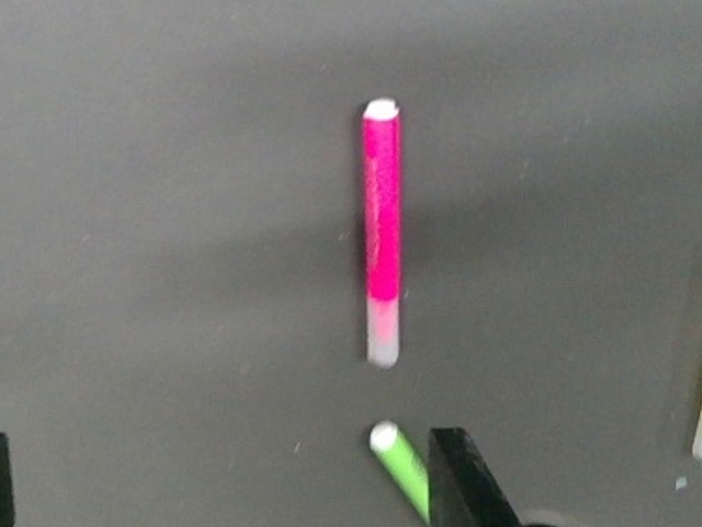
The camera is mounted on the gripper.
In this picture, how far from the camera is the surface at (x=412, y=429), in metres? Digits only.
0.40
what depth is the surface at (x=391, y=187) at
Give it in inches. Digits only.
13
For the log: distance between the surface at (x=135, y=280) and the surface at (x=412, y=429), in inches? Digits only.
7
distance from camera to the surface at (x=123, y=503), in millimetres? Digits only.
391
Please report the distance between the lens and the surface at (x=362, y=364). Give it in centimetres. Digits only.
38
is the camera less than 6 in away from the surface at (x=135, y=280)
no
